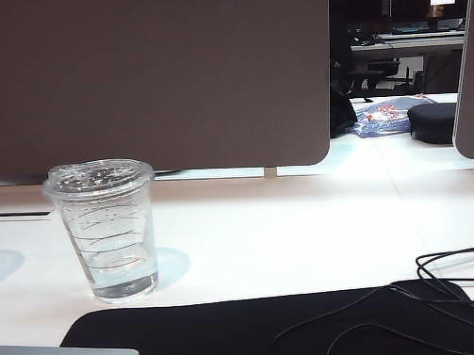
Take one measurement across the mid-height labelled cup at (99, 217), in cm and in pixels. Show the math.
Physical size ≈ 13.6 cm
Opposite edges: (97, 161), (104, 301)
Size in the image = sqrt((104 - 97)^2 + (301 - 161)^2) = 140 px
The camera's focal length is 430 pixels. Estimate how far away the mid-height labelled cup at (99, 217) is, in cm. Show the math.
Depth = focal length * physical size / size in the image = 430 * 13.6 / 140 = 41.8 cm
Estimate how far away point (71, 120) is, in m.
0.678
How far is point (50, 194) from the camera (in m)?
0.365
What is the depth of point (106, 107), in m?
0.666
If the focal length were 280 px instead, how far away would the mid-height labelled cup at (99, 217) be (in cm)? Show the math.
Depth = focal length * physical size / size in the image = 280 * 13.6 / 140 = 27.2 cm
